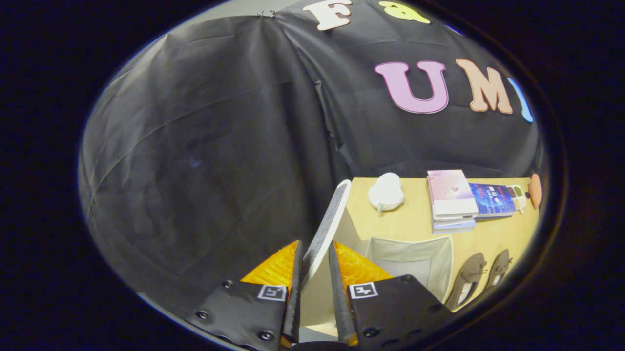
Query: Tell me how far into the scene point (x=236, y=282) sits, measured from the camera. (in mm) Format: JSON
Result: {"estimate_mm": 61}
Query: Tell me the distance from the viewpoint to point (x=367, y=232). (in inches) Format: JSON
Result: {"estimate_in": 21}
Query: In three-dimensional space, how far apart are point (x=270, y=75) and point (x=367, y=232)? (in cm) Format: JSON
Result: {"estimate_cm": 76}
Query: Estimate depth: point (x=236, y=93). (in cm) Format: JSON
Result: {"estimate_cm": 38}
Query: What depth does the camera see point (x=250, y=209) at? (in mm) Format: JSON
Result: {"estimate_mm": 467}
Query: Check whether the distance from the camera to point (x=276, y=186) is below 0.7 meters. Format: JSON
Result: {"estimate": true}
